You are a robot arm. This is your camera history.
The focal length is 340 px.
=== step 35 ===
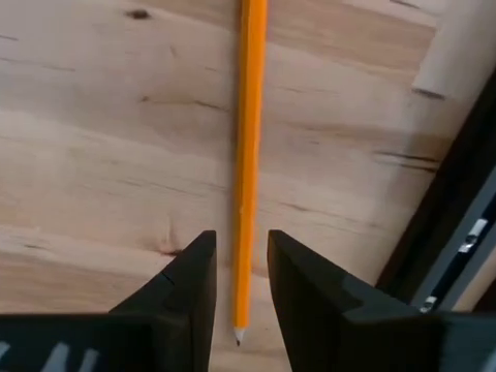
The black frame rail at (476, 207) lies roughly 8.9 centimeters from the fingertips.
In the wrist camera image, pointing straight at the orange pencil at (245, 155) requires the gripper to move up.
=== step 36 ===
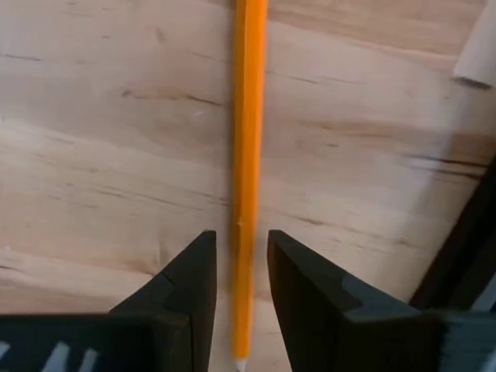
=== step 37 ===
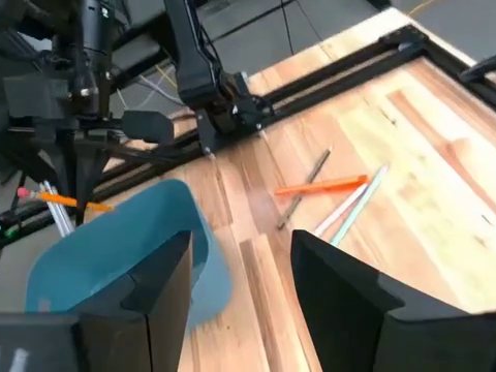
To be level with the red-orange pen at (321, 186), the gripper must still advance 38.5 centimeters.
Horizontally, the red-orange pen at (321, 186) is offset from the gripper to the right.
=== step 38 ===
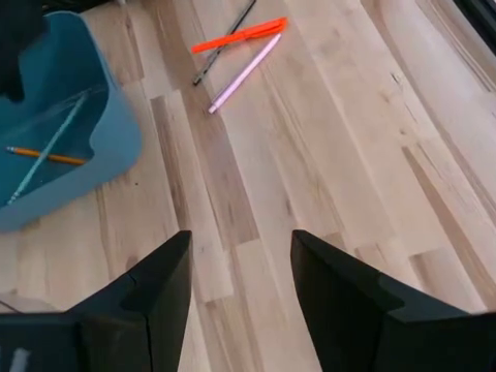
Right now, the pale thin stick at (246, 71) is 38.0 centimeters from the gripper tips.
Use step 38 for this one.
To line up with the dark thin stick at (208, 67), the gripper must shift left.
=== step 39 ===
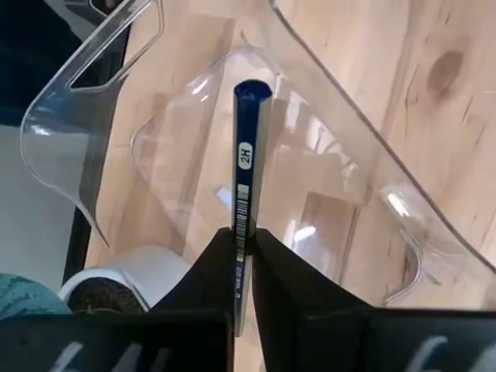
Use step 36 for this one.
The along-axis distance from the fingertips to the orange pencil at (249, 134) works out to 0.6 centimeters.
